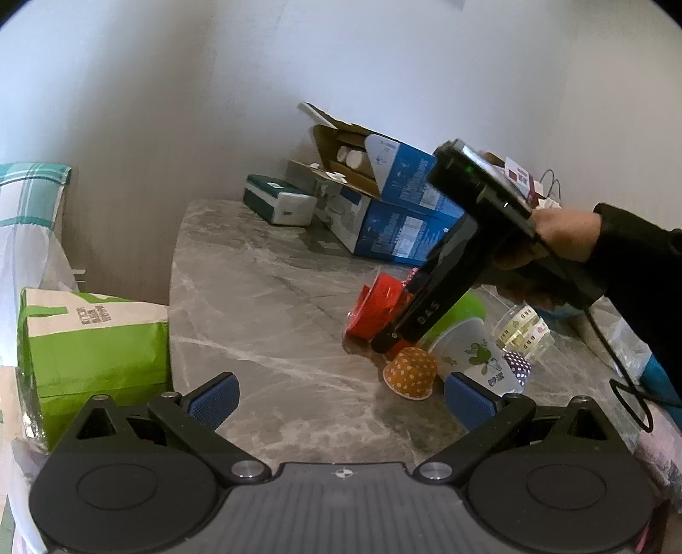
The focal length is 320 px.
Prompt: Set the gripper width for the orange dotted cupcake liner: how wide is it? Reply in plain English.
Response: The real width of the orange dotted cupcake liner is roughly 4.5 cm.

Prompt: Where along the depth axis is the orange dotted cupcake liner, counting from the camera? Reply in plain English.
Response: The distance between the lens and the orange dotted cupcake liner is 26.1 cm.

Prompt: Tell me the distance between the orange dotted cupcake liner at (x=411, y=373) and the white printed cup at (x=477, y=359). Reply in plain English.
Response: Going straight from the orange dotted cupcake liner to the white printed cup covers 5.9 cm.

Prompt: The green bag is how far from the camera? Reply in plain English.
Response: In camera coordinates, the green bag has a depth of 27.7 cm.

